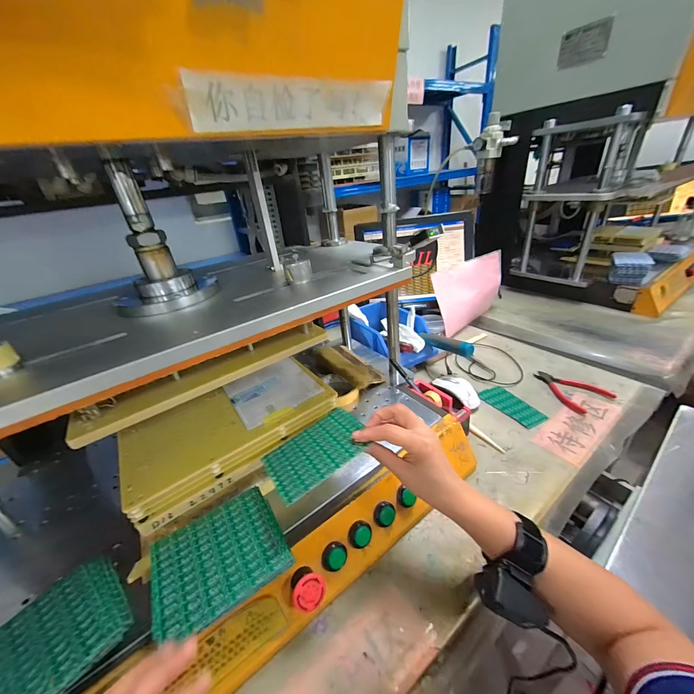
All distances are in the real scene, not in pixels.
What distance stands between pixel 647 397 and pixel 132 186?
0.962 m

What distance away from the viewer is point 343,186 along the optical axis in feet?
5.872

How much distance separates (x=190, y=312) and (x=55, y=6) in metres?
0.285

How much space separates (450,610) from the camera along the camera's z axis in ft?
1.178

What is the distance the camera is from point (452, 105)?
2223 mm

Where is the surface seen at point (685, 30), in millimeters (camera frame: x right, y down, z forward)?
(738, -691, 648)

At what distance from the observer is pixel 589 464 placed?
0.507 m

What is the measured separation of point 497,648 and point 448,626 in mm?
830

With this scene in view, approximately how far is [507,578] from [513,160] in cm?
122.3

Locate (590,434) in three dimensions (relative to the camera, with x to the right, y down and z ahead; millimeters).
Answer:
(450, 162, 548)

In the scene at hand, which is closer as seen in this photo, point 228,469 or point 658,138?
point 228,469

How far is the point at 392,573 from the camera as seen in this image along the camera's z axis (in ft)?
1.292

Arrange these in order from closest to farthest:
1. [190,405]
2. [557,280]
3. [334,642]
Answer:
1. [334,642]
2. [190,405]
3. [557,280]

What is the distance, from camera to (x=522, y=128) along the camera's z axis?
0.950 meters

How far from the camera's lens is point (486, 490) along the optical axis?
0.479 meters

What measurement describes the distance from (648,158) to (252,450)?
5.745ft

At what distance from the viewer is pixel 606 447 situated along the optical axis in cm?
53.0

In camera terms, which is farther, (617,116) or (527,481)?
(617,116)

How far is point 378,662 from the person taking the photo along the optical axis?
1.062 feet

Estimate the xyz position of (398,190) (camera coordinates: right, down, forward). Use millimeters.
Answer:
(403, -1213, 2303)

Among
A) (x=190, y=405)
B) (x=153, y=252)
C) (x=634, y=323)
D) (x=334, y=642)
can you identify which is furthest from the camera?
(x=634, y=323)

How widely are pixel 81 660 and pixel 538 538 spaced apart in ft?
1.456

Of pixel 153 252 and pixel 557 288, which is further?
pixel 557 288
